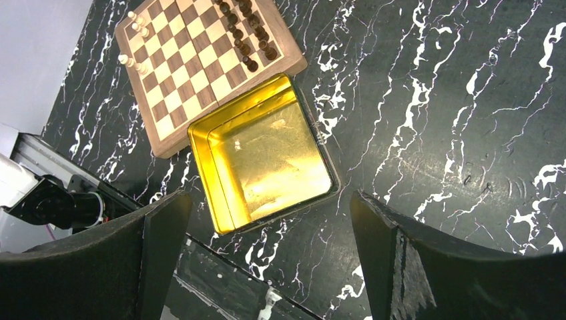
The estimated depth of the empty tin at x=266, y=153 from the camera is 42.6 centimetres.
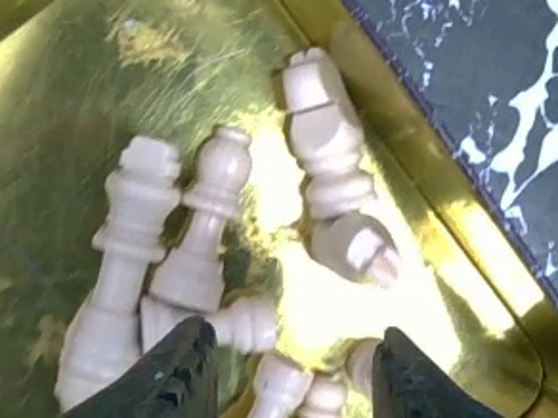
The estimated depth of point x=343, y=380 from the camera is 20.2 centimetres.
